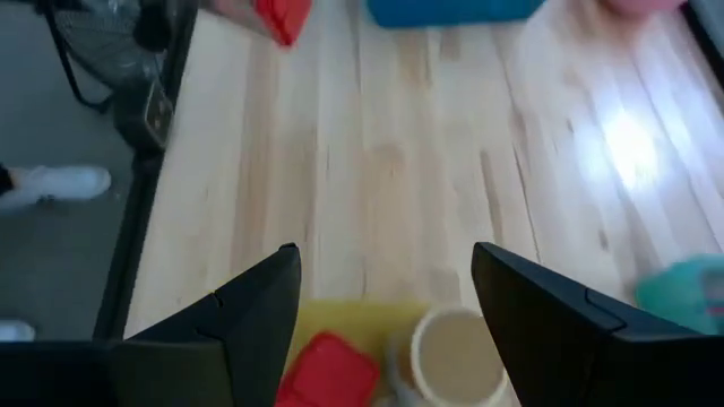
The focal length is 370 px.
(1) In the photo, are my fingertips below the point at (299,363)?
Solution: no
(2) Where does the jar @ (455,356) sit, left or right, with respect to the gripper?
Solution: right
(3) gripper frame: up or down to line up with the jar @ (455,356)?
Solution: down
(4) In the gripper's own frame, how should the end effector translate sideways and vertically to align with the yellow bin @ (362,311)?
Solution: left: 0.9 cm, down: 12.7 cm
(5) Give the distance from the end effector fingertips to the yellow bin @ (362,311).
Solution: 19.3 cm
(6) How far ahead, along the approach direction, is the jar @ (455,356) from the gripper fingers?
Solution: 6.5 cm
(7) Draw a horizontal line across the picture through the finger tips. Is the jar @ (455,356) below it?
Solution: yes
